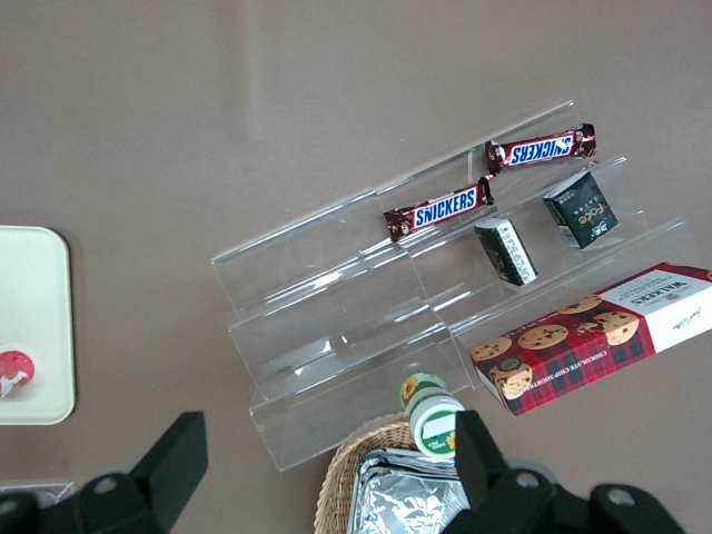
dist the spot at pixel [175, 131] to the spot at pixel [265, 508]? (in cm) 51 cm
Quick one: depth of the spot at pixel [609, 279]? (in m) 0.58 m
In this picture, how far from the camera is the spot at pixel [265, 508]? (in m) 0.61 m
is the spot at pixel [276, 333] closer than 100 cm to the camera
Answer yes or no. yes
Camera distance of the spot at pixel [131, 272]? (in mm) 564 mm
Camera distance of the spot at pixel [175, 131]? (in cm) 55 cm
